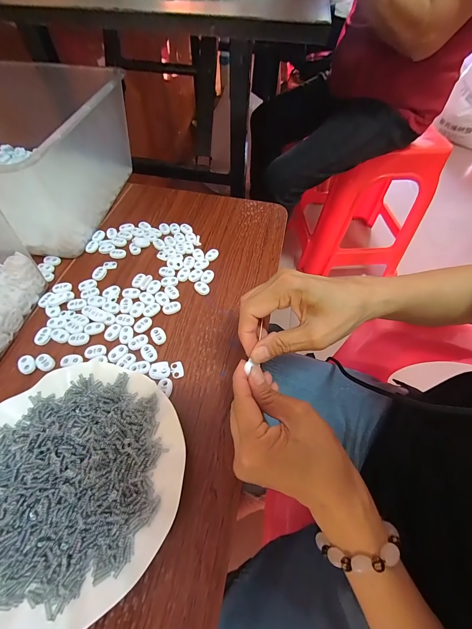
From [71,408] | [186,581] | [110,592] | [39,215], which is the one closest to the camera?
[110,592]

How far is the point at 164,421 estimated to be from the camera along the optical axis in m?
0.246

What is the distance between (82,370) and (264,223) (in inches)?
13.14

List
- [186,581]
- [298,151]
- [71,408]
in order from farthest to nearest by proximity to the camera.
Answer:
[298,151] > [71,408] > [186,581]

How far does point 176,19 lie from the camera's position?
31.7cm

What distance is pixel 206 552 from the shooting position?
0.701 ft

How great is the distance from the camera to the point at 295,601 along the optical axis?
0.294m

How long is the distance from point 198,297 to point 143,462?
7.63 inches

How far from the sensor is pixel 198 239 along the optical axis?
0.405 m

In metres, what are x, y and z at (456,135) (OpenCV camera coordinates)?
(1.319, -1.070, 1.600)

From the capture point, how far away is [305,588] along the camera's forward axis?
0.306m

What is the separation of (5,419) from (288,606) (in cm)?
35.0

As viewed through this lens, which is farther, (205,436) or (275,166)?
(275,166)

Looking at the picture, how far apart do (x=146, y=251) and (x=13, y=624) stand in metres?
0.368

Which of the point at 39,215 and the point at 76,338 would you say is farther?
the point at 39,215

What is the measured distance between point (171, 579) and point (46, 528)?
0.104 m

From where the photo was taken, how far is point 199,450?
24.7 cm

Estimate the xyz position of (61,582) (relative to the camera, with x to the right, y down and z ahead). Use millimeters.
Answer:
(-122, 187, 187)

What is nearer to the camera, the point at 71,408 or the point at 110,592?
the point at 110,592

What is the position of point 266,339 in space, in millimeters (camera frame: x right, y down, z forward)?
(28, 22, 241)

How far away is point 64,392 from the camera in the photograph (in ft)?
0.859

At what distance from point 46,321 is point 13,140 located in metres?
0.414

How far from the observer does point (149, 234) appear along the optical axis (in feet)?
1.338
